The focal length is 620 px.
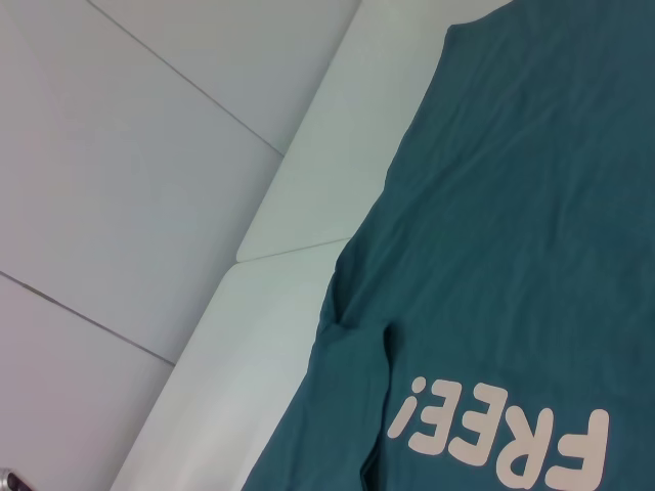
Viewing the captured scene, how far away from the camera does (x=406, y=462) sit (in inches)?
17.42

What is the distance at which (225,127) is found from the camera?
102.3 centimetres

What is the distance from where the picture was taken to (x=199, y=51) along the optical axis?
1004 millimetres

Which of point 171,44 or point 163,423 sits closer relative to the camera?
point 163,423

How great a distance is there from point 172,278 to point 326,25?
55.3 cm

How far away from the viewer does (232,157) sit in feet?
3.372

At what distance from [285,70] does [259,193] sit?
229 mm

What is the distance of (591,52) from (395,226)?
0.762 feet

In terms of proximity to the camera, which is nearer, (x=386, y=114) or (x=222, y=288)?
(x=386, y=114)

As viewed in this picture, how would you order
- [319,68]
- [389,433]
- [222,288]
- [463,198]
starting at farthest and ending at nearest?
[319,68] → [222,288] → [463,198] → [389,433]

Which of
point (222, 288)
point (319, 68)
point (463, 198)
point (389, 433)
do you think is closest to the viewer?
point (389, 433)

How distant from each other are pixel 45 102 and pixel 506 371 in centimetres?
74.0

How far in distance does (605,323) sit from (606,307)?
0.012m

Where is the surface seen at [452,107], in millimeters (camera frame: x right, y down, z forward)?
(129, -153, 674)

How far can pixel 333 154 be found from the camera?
88.3 cm

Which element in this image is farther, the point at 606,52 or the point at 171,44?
the point at 171,44

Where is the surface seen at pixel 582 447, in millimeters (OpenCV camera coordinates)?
(139, 111, 348)

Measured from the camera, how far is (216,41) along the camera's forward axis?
3.353ft

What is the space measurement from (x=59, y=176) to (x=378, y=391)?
0.598 metres

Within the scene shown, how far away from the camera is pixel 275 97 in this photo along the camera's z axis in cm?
108.2

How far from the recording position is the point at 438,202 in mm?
594

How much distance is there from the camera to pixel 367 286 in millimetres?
597

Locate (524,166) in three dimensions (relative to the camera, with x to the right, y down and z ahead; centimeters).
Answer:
(16.2, -7.0, 52.7)
